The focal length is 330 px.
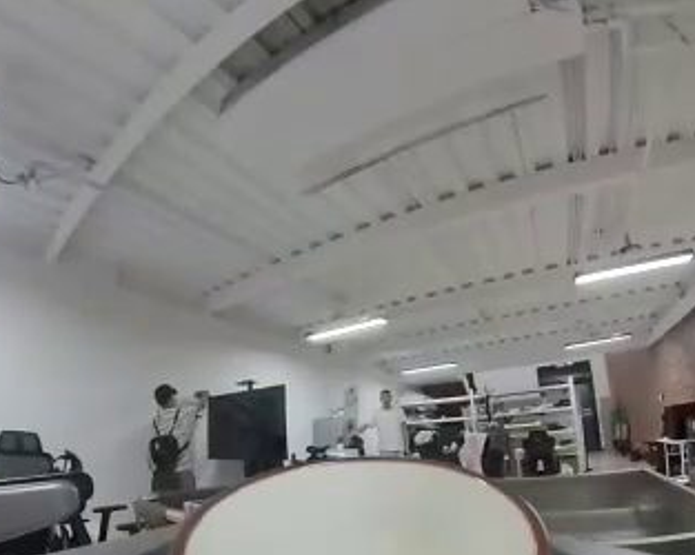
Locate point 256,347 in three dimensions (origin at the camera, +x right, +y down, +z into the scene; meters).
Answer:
(-1.248, 0.921, 4.417)

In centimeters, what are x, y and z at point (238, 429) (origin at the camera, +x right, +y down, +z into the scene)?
(-119.4, 158.4, 325.1)

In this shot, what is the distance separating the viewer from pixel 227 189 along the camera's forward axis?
2429 millimetres

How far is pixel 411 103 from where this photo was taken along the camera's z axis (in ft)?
4.95

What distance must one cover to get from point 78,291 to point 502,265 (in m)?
4.45

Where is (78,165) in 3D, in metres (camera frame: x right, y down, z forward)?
(-1.839, -0.854, 2.023)

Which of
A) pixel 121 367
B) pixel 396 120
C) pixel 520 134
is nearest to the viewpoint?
pixel 396 120

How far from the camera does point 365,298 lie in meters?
4.43

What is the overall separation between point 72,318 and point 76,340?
21.5 centimetres

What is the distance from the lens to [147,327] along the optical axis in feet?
10.88

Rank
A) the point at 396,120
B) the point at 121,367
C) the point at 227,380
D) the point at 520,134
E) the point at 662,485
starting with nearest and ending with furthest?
the point at 662,485
the point at 396,120
the point at 520,134
the point at 121,367
the point at 227,380

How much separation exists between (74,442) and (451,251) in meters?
4.05

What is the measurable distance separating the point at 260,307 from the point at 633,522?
14.161 ft

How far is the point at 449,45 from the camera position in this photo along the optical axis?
124.8 centimetres

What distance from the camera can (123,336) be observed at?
306.5 cm

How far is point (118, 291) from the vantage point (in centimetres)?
317.4

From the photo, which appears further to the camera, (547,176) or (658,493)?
(547,176)

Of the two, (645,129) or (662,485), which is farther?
(645,129)

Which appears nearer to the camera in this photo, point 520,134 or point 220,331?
point 520,134

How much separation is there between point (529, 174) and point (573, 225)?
0.99 m

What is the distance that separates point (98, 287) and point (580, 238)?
4896mm

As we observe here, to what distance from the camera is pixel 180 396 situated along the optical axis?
10.890 ft

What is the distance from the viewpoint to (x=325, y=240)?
314.0 cm
